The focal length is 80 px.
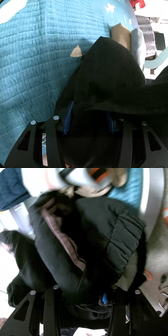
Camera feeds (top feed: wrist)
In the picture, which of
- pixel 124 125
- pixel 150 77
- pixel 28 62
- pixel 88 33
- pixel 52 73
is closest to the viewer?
pixel 124 125

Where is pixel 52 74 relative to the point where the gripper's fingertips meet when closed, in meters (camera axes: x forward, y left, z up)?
(0.018, 0.072, 0.051)

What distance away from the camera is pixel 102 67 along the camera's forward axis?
0.385 ft

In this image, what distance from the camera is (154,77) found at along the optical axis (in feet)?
4.131

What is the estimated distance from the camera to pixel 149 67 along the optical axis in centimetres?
66.7

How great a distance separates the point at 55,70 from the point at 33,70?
47 millimetres

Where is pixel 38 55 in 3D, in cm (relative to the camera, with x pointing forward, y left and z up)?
(12.2, 8.6, 5.2)

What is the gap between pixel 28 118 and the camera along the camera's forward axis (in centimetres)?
11.5

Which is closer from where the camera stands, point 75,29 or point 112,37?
point 75,29

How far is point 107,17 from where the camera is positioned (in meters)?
0.257

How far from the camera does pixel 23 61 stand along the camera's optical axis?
105mm

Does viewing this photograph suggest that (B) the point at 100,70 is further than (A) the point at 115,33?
No

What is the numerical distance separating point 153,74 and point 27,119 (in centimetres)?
204.8

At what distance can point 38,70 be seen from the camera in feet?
0.414

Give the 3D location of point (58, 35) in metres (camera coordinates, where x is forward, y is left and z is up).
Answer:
(0.143, 0.058, 0.105)

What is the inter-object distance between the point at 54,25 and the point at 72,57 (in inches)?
3.62

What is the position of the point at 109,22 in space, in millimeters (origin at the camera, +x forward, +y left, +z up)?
(268, -111, 288)

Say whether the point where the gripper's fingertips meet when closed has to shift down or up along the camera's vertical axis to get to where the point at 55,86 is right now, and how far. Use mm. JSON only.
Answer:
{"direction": "up", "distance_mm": 28}

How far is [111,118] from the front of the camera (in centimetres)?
7.8

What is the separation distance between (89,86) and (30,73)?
0.107m

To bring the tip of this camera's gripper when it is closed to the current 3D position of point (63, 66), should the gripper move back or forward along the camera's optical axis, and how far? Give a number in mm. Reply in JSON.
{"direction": "forward", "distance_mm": 33}

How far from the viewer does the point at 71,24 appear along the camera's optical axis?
0.516 feet

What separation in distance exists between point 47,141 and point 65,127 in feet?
0.085

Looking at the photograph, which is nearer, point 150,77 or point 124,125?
point 124,125

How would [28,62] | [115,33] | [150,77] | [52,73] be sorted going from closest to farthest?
1. [28,62]
2. [52,73]
3. [115,33]
4. [150,77]

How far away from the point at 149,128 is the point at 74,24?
0.248 metres

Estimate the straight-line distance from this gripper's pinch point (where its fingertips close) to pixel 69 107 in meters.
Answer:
0.044
